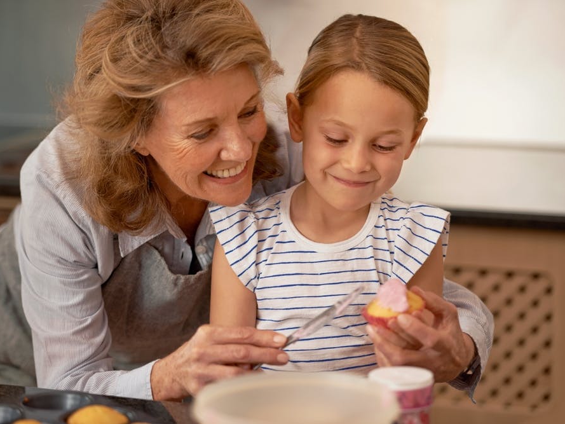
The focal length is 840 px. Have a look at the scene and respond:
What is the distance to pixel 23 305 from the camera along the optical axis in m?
1.55

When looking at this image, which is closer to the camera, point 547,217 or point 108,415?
point 108,415

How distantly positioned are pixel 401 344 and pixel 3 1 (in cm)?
256

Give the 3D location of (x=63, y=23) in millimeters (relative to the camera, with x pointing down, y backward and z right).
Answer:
(-709, -3146, -824)

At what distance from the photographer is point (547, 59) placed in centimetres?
283

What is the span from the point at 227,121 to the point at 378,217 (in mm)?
303

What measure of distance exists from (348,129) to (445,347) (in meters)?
0.35

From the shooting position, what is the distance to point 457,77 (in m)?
2.89

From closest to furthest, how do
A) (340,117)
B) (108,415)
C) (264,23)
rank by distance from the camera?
(108,415)
(340,117)
(264,23)

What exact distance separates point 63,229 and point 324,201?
47 cm

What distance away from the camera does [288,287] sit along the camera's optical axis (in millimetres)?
1348

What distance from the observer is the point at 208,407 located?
0.69 metres

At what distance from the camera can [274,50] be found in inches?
118

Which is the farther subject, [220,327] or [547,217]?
[547,217]

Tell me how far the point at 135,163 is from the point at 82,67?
0.19 metres

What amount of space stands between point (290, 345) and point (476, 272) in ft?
3.97

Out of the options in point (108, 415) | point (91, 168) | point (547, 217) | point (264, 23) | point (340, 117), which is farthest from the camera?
point (264, 23)

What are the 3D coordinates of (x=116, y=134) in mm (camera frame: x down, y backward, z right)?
(-127, -1371, -272)

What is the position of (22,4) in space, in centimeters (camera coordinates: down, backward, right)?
(-78, -316, -98)

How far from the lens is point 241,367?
1.23 m

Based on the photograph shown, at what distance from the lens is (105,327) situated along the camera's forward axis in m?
1.51

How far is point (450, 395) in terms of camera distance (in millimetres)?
2520

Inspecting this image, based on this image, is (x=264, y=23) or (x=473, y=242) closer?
(x=473, y=242)
